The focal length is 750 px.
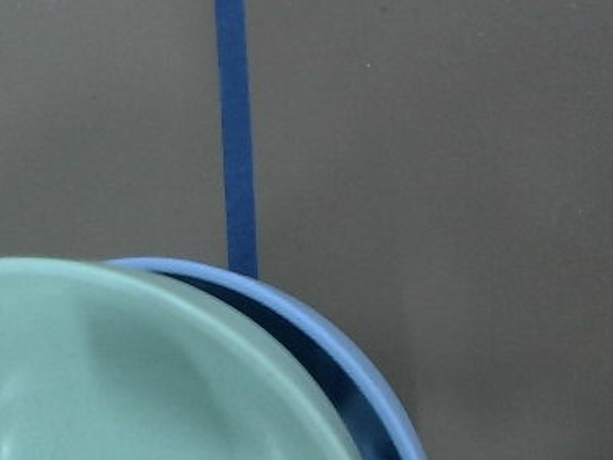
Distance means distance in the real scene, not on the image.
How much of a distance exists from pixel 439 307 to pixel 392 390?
2.7 centimetres

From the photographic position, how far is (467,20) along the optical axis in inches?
7.86

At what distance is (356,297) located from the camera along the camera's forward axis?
0.22 metres

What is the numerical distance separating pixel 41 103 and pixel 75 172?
2.8cm

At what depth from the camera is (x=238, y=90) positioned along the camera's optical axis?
22.7 centimetres

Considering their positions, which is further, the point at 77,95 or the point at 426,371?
the point at 77,95

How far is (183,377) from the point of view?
0.637 ft

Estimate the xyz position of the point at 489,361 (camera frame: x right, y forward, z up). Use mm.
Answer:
(49, 203, -35)

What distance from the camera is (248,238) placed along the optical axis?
22.8 centimetres

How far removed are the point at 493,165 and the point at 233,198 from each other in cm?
7.8

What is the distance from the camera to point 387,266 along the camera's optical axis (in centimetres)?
21.2

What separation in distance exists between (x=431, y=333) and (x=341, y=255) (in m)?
0.03

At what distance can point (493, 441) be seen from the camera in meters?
0.20

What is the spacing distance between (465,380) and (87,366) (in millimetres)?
99

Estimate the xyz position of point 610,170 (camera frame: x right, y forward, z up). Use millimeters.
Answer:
(77, 189, 15)

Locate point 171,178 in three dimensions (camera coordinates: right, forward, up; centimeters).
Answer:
(-4.2, 23.7, 1.6)

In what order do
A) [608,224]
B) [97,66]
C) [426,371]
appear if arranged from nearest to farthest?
[608,224] < [426,371] < [97,66]

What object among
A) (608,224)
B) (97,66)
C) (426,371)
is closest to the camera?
(608,224)

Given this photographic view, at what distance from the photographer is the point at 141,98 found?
0.24m

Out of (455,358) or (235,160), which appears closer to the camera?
(455,358)

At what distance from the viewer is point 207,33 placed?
230 mm

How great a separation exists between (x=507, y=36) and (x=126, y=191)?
0.419ft

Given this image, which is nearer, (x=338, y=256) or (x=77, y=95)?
(x=338, y=256)
